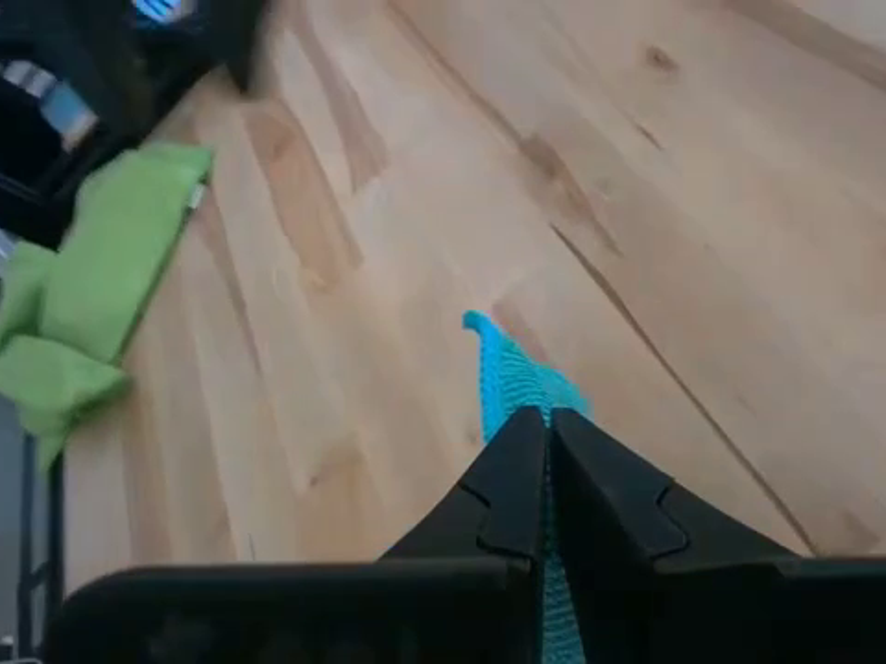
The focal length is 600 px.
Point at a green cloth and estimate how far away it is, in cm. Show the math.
Pixel: (76, 292)
Endpoints: (28, 431), (132, 152)
Apparent size = √((132 - 28)² + (431 - 152)²) = 298 px
Physical size ≈ 22.8 cm
Distance from the camera = focal length · physical size / apparent size = 600 · 22.8 / 298 = 45.9 cm
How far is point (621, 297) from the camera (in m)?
0.24
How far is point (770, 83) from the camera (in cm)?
23.6
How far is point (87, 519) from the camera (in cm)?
37.8
